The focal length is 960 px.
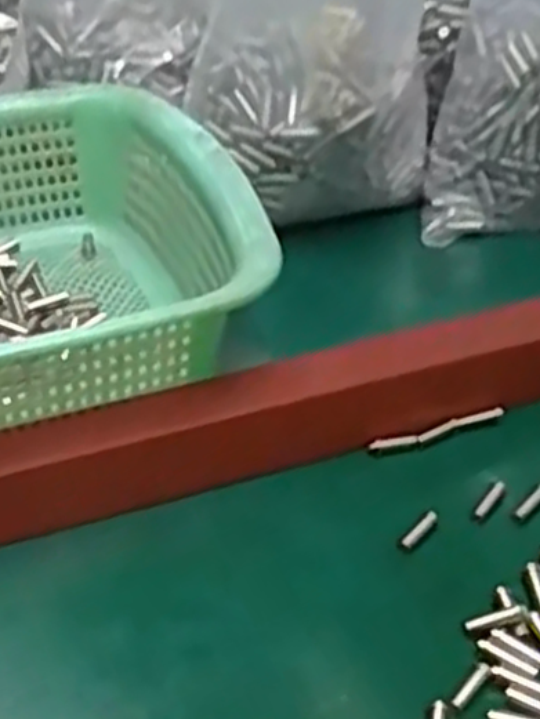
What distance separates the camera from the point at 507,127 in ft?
1.749

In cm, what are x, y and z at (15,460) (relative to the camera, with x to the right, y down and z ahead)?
(-9.6, 3.8, 35.5)

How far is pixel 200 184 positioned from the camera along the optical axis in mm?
452

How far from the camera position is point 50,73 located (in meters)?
0.565

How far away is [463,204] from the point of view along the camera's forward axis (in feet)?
1.826

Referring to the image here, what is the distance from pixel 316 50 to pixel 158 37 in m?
0.097

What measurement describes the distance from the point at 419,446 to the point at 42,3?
0.347 meters

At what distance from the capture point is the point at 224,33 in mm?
526

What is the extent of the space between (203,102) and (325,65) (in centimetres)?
6.4

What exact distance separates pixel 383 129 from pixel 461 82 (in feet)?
0.197

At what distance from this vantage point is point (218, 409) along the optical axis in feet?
1.248

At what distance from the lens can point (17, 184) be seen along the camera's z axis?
0.524 meters

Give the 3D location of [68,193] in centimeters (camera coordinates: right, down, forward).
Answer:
(-11.1, -9.0, 53.6)

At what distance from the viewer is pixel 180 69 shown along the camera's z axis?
58.6cm

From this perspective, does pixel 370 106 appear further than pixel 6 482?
Yes

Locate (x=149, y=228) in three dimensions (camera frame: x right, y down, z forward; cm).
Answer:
(-6.0, -6.3, 47.9)

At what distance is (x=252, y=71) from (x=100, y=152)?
0.288ft

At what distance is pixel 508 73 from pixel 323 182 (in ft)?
0.330

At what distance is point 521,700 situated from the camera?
322 millimetres
